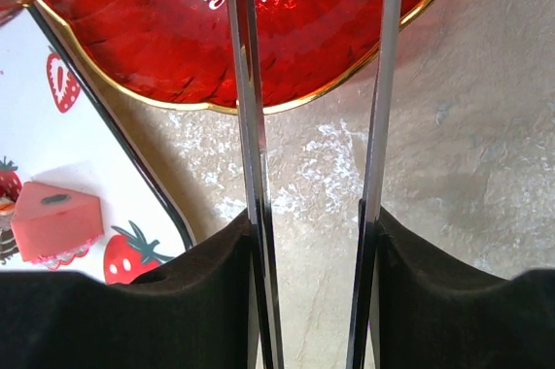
Right now, the white strawberry-print tray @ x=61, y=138 is 0.208 m from the gripper tips.
